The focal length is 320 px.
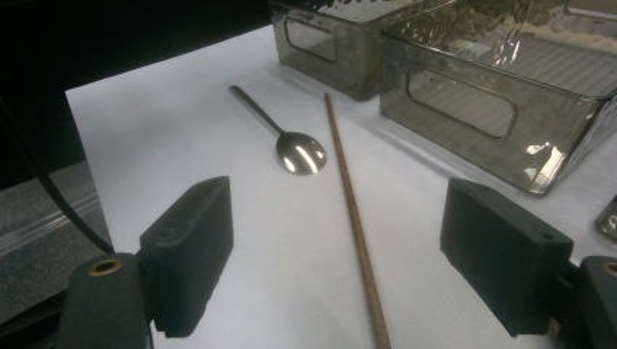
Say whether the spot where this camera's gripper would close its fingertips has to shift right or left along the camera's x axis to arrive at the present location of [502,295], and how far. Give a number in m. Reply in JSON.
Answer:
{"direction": "right", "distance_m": 0.038}

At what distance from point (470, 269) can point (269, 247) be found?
138 mm

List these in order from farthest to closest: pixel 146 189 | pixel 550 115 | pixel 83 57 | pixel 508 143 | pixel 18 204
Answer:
1. pixel 18 204
2. pixel 83 57
3. pixel 146 189
4. pixel 508 143
5. pixel 550 115

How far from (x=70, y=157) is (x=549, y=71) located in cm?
145.6

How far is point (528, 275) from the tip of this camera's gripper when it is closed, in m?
0.061

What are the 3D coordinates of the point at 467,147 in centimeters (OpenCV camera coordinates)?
(11.8, -2.0, 23.2)

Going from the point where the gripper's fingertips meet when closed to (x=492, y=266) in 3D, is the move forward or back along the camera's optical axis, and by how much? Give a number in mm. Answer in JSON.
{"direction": "back", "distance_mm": 34}

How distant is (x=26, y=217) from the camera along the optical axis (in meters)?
1.188

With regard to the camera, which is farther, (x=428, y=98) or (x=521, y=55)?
(x=521, y=55)

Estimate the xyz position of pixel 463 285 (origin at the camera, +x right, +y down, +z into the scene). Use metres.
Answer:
(0.086, 0.062, 0.174)

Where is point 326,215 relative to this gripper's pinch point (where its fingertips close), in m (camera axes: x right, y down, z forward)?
(0.004, 0.022, 0.107)

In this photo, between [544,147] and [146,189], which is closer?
[544,147]

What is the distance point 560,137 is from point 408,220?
0.098 m

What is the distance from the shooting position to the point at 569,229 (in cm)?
19.2

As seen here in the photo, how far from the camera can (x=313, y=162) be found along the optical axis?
0.849 feet

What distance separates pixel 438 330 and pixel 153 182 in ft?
0.758

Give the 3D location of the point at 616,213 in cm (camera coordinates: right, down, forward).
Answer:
(17.2, 2.1, 17.5)

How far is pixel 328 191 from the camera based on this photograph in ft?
0.775

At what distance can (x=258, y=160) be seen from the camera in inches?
10.59

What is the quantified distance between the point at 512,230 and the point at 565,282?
0.013 meters

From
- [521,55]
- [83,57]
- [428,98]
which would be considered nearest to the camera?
[428,98]

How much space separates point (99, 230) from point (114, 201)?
1033 millimetres

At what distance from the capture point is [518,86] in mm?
181

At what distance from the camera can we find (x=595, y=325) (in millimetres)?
54

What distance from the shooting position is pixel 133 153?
0.963 feet

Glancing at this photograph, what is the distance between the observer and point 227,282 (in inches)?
7.45

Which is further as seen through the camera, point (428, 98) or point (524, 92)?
point (428, 98)
